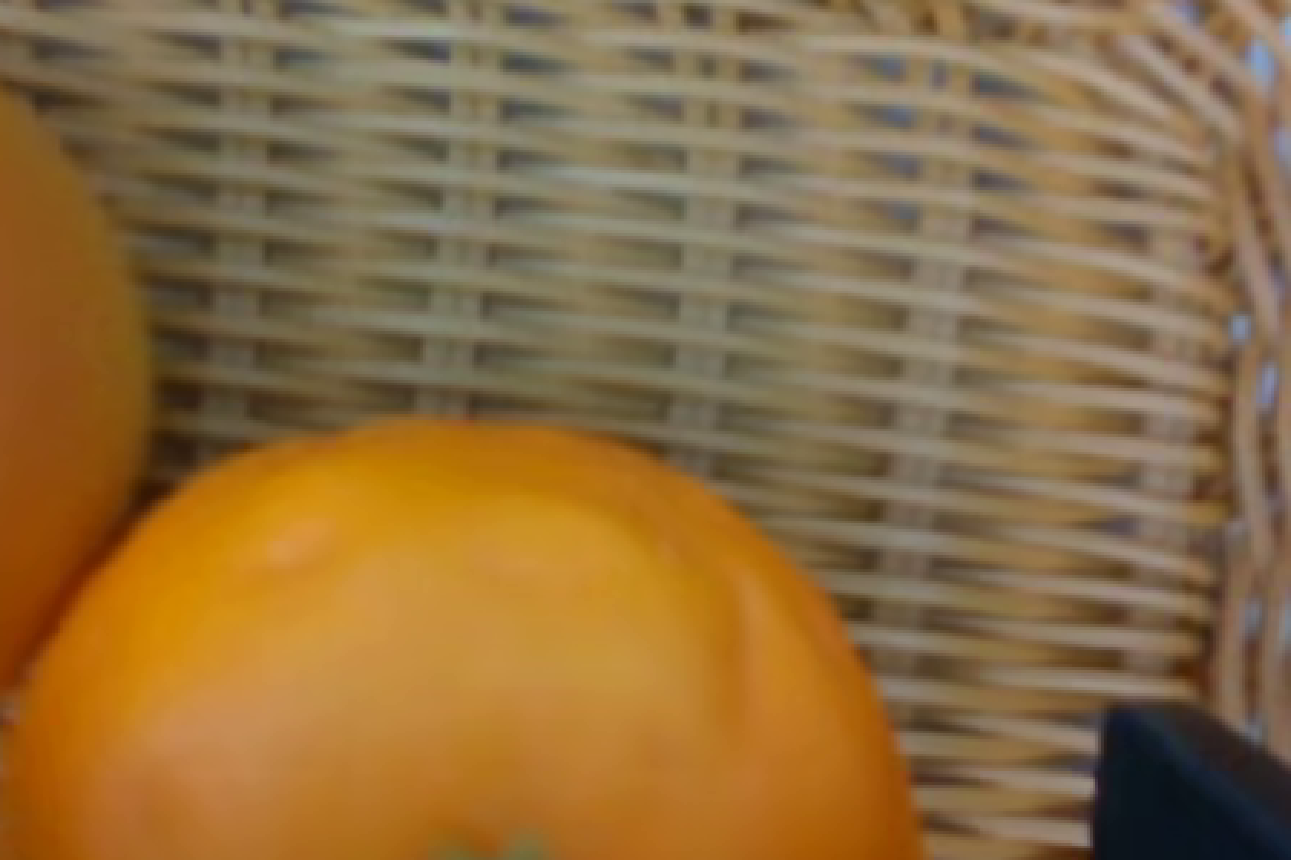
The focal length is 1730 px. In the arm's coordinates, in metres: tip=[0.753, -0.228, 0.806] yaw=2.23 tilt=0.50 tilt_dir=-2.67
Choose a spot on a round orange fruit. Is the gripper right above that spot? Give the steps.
Round orange fruit: at (438, 732)
Spot straight below the gripper: (476, 794)
Gap right in the image ≈ -0.002 m
Gap up in the image ≈ 0.004 m
Image right, in the arm's axes = (cos(yaw), sin(yaw)) = (cos(2.23), sin(2.23)) = (-0.612, 0.790)
Image up, in the arm's axes = (-sin(yaw), cos(yaw)) = (-0.790, -0.612)
Move = gap right · image right + gap up · image up = -0.002 · (-0.612, 0.790) + 0.004 · (-0.790, -0.612) = (-0.002, -0.004) m
New position = tip + move = (0.753, -0.228) + (-0.002, -0.004) = (0.751, -0.232) m
Distance to move = √((-0.002)² + (-0.004)²) = 0.004 m
Lined up (within 0.02 m)? 0.004 < 0.02, so yes
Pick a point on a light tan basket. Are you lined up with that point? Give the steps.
Light tan basket: at (789, 76)
Spot straight below the gripper: (476, 794)
Gap right in the image ≈ 0.043 m
Gap up in the image ≈ 0.069 m
Image right, in the arm's axes = (cos(yaw), sin(yaw)) = (cos(2.23), sin(2.23)) = (-0.612, 0.790)
Image up, in the arm's axes = (-sin(yaw), cos(yaw)) = (-0.790, -0.612)
Move = gap right · image right + gap up · image up = 0.043 · (-0.612, 0.790) + 0.069 · (-0.790, -0.612) = (-0.081, -0.008) m
New position = tip + move = (0.753, -0.228) + (-0.081, -0.008) = (0.672, -0.236) m
Distance to move = √((-0.081)² + (-0.008)²) = 0.081 m
Lined up (within 0.02 m)? 0.081 ≥ 0.02, so no
